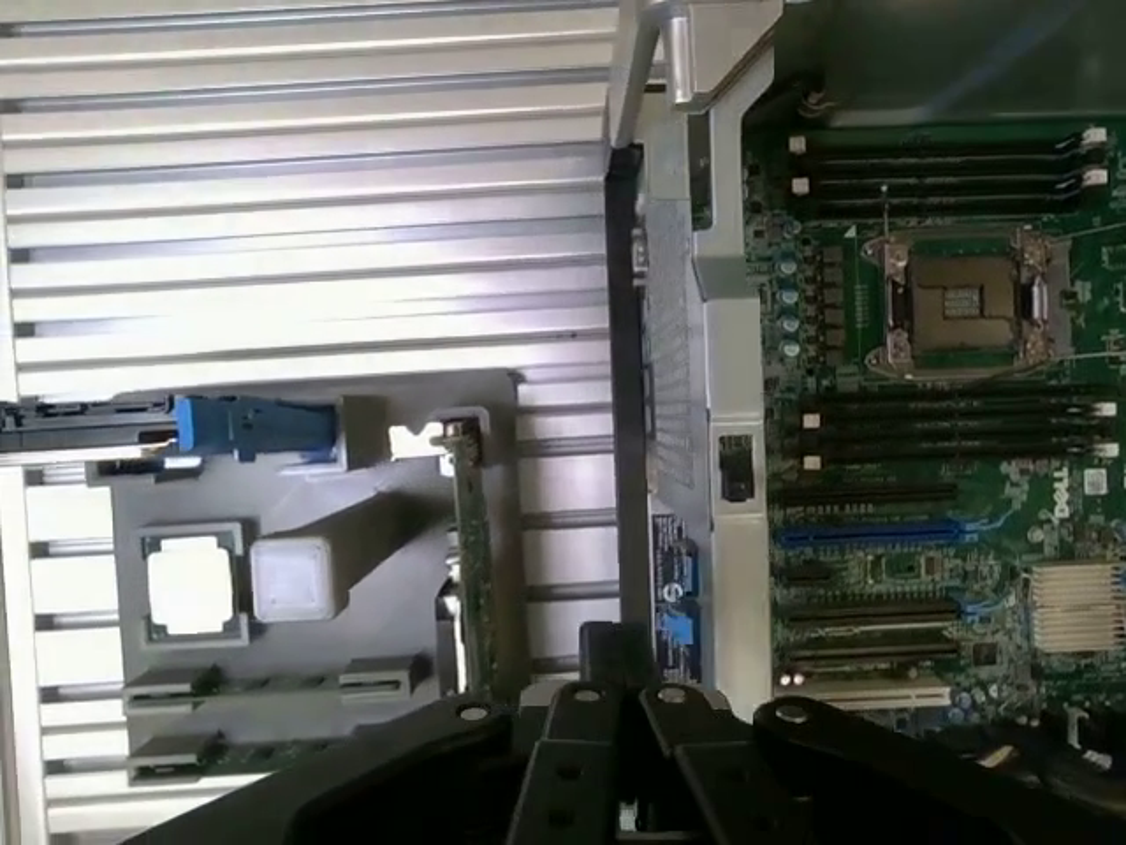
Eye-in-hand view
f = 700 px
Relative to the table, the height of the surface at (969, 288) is 24 mm.
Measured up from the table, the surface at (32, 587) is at 0 mm.
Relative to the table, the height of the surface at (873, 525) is 22 mm.
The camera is 377 mm above the table.
